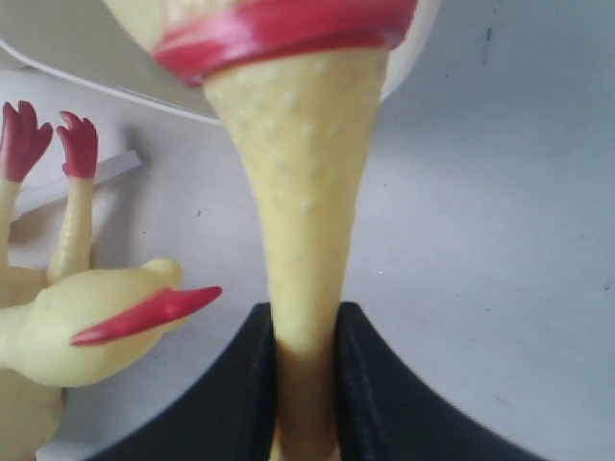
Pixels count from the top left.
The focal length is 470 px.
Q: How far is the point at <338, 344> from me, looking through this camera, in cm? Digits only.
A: 10.0
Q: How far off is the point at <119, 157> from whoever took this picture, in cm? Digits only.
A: 30.9
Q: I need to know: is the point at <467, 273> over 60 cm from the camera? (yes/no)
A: No.
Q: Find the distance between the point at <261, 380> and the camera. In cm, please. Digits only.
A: 8.3
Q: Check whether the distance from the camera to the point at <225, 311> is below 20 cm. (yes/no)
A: No.
